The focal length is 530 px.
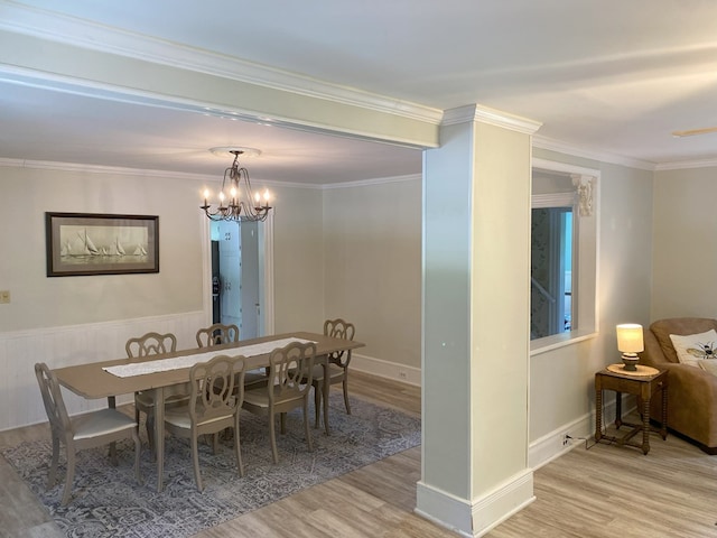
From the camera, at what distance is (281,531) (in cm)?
305

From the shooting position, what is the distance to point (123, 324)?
5348mm

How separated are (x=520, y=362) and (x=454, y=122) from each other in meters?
1.51

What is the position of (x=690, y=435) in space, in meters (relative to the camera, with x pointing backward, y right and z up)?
(-4.27, 2.65, -1.33)

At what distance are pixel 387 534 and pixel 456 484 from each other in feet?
1.57

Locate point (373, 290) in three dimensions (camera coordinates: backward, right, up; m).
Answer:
(-6.47, 0.18, -0.26)

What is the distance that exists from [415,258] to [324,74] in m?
3.85

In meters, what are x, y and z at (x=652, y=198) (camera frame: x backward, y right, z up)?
(-5.23, 2.88, 0.69)

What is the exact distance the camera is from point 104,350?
17.2ft

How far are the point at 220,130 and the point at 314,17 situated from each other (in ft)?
5.82

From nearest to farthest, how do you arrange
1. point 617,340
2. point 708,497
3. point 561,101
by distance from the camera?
point 561,101 → point 708,497 → point 617,340

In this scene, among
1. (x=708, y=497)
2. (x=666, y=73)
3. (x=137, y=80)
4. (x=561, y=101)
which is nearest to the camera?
(x=137, y=80)

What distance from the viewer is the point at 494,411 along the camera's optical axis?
313cm

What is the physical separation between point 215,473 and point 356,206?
369 cm

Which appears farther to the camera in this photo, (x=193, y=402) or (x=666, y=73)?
(x=193, y=402)

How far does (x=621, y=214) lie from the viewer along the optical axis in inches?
187

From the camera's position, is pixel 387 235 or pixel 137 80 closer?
pixel 137 80

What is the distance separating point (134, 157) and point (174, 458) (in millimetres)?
2497

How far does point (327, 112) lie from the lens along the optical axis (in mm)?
2465

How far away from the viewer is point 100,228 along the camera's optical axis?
5.18 m

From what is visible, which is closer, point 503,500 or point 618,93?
point 618,93

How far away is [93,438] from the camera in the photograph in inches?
136

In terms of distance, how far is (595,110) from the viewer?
116 inches
